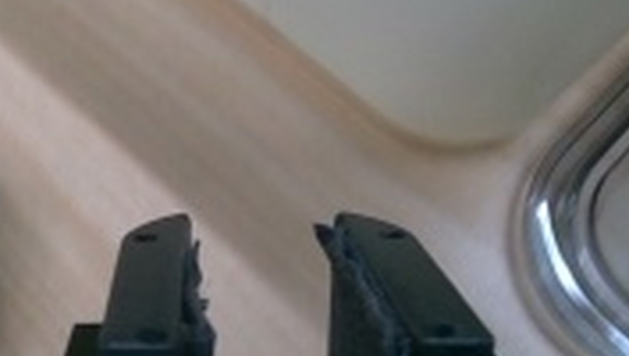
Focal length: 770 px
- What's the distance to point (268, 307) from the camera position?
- 15.8 centimeters
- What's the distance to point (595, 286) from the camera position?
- 16.7 centimeters
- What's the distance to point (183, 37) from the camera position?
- 17.8 centimeters
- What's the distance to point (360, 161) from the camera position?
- 17.2 centimeters
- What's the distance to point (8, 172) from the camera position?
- 16.2 centimeters
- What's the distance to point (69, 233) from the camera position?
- 15.9 centimeters
